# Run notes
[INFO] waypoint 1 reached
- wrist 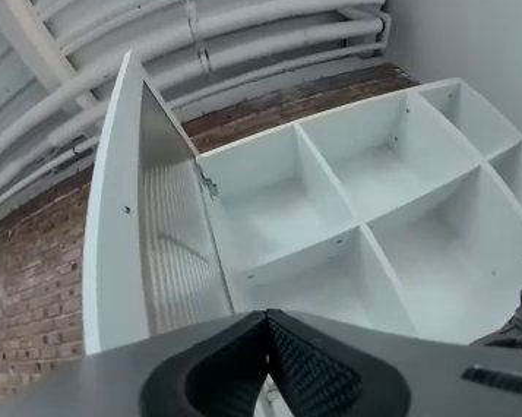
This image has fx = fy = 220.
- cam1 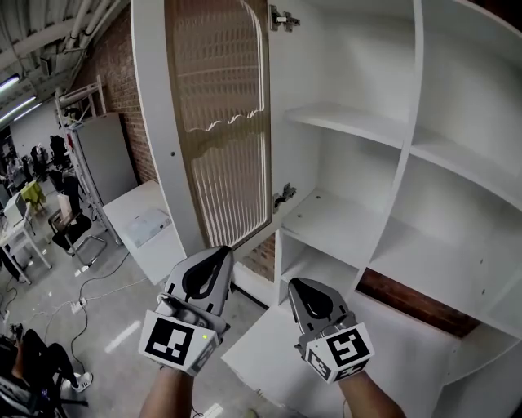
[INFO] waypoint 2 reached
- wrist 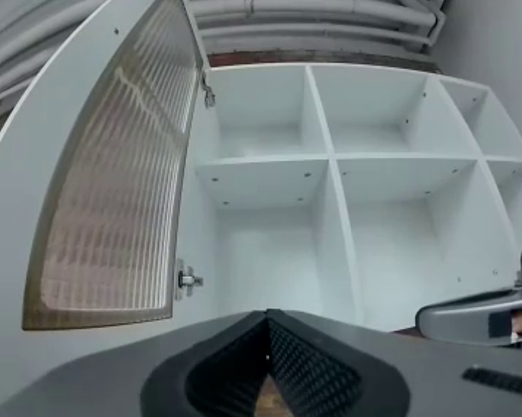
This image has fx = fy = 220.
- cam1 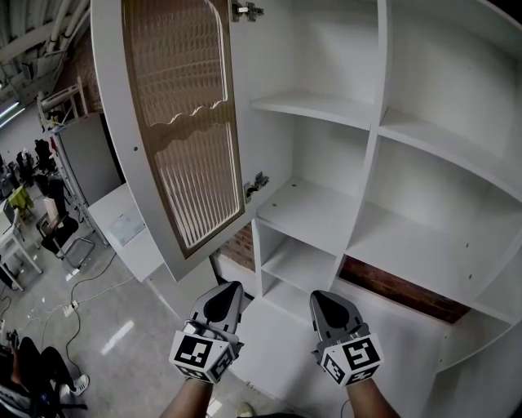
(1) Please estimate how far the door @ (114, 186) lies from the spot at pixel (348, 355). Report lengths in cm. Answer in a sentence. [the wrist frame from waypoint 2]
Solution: The door @ (114, 186) and the spot at pixel (348, 355) are 23.3 cm apart.
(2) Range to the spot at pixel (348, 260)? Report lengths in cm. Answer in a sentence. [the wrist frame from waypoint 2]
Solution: In camera coordinates, the spot at pixel (348, 260) has a depth of 34.4 cm.
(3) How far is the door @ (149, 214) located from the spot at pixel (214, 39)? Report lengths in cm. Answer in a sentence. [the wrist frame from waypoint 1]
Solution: The estimated distance from the spot at pixel (214, 39) to the door @ (149, 214) is 131.8 cm.
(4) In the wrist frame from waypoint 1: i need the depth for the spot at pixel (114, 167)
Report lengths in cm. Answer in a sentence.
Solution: From where the picture was taken, the spot at pixel (114, 167) is about 17.1 cm away.
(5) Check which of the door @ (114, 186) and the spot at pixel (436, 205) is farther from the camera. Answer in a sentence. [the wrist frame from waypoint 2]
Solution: Between the door @ (114, 186) and the spot at pixel (436, 205), the more distant from the lens is the spot at pixel (436, 205).
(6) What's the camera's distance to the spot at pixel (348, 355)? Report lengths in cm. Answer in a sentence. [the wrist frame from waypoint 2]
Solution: The spot at pixel (348, 355) is at a depth of 6.4 cm.
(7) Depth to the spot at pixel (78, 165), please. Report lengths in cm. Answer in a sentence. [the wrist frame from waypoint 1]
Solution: Relative to the camera, the spot at pixel (78, 165) sits at a depth of 112.3 cm.
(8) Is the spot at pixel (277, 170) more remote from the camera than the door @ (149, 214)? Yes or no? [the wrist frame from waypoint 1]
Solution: Yes
